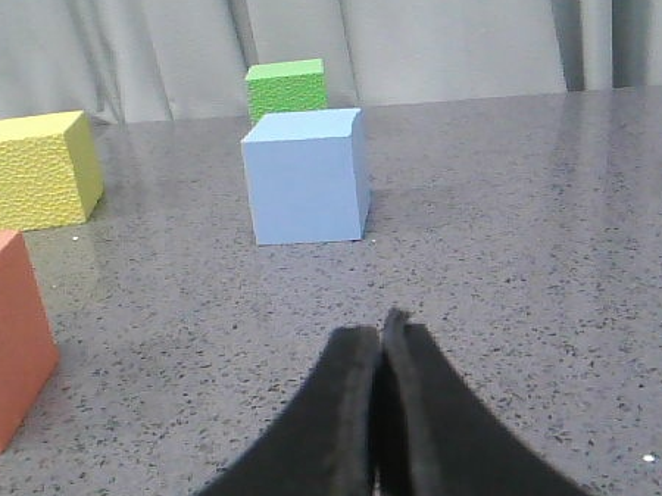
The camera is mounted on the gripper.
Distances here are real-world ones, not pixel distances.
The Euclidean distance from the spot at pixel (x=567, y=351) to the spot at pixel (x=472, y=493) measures 22.7cm.
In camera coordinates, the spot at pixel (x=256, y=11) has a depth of 65.2cm.
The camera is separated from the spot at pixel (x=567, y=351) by 28.1cm.
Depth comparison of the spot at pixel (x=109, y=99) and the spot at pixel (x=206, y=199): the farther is the spot at pixel (x=109, y=99).
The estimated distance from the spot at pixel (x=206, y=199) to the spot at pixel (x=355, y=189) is 14.3cm.
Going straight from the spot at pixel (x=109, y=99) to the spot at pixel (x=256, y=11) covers 18.6cm.
